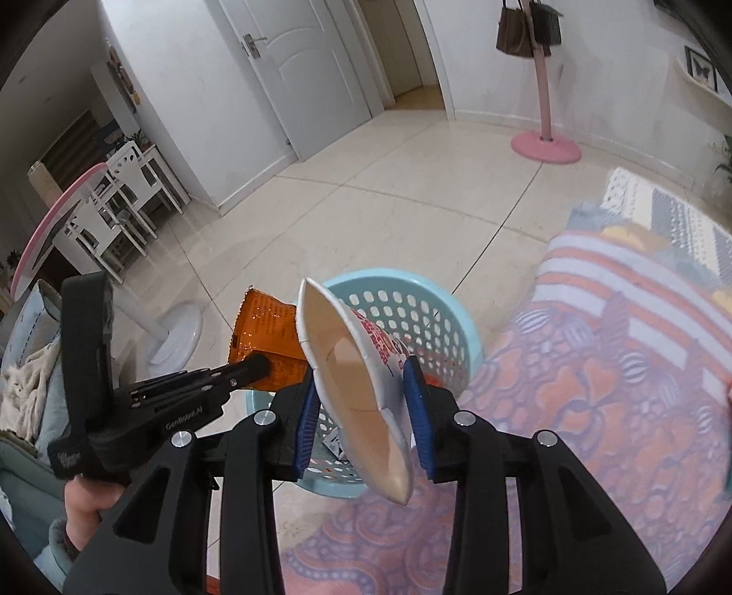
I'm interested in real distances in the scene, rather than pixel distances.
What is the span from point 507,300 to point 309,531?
0.709 m

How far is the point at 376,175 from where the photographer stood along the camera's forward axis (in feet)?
4.138

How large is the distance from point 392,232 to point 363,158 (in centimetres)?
75.6

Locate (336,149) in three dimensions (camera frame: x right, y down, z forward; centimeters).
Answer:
(-19.9, -99.2, 170.9)

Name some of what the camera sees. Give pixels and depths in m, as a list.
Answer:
- squashed red-and-white paper cup (352,375): 0.099 m

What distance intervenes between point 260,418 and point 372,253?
2.816 feet

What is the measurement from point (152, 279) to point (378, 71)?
242.8cm

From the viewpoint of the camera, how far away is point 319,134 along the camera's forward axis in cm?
174.6

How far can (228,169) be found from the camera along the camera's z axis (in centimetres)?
152.5

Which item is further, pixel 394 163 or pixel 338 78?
pixel 338 78

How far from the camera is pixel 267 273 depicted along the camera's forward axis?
103.7 cm

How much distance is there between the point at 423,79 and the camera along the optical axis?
2.439 metres

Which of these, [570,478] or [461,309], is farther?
[461,309]

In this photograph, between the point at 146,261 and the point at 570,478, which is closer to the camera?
the point at 570,478

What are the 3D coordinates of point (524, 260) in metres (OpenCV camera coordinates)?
(0.450, -0.103, 0.703)

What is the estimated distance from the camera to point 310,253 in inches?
40.18

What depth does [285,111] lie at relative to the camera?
1.505 m

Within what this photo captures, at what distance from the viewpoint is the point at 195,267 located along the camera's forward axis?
1.330 metres
